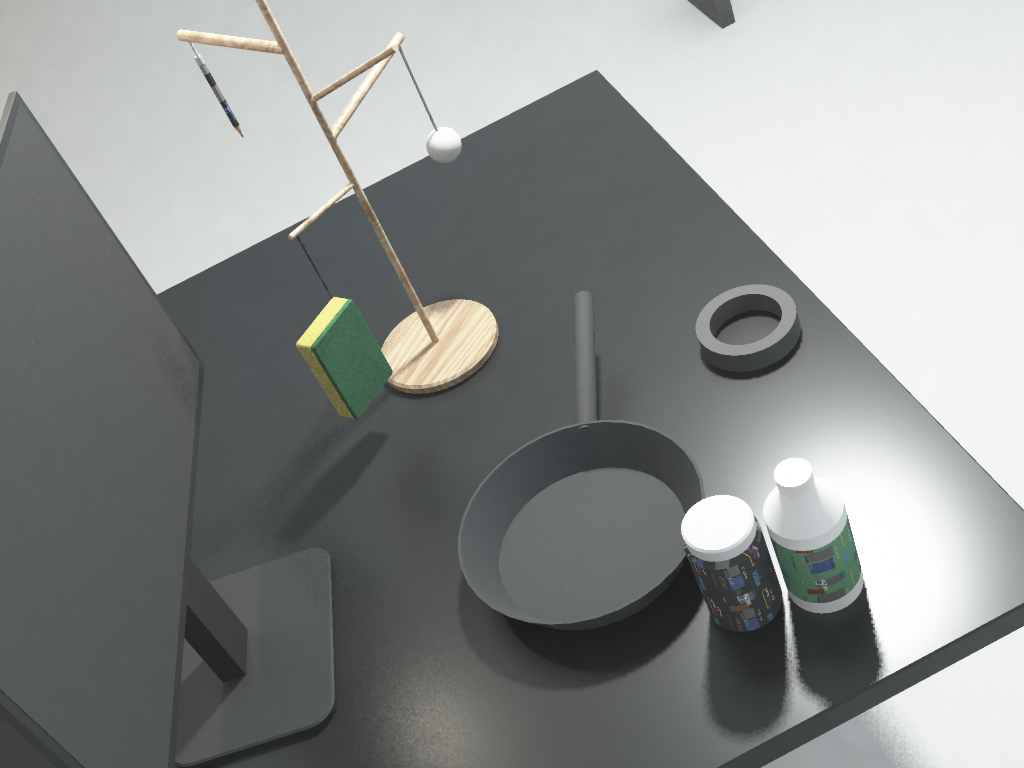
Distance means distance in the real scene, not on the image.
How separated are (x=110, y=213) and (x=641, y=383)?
2.482 meters

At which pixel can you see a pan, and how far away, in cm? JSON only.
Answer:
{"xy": [580, 514], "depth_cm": 130.4}

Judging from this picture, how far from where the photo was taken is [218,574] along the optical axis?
4.662 feet

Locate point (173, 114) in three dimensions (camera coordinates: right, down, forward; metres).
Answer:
(-0.965, -0.768, 3.824)

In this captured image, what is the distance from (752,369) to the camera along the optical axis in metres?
1.367

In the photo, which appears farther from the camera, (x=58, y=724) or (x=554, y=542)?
(x=554, y=542)

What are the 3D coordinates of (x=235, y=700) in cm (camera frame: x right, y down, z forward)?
(-26.3, 30.1, 127.8)

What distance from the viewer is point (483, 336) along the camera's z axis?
1.528 m

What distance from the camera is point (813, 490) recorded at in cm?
106.9

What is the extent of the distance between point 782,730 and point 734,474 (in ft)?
0.917

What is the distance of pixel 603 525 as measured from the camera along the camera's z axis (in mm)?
1285

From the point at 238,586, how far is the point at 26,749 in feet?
0.850

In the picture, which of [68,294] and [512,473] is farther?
[512,473]

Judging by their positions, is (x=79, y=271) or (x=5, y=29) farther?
(x=5, y=29)

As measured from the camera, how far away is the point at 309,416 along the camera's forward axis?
1.555 meters

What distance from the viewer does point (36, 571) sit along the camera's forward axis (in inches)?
38.00

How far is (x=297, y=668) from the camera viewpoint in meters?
1.280

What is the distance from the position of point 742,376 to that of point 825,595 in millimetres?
308

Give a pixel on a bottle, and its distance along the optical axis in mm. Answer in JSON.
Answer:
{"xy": [812, 539], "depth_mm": 1072}
